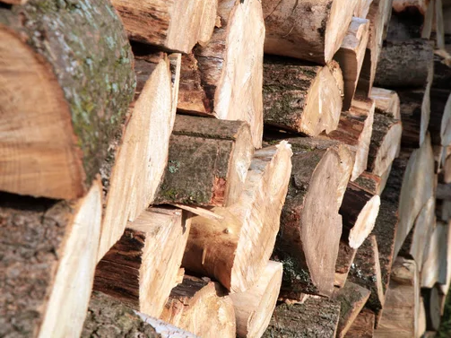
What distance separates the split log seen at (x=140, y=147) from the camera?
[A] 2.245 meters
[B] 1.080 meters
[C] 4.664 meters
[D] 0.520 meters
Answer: B
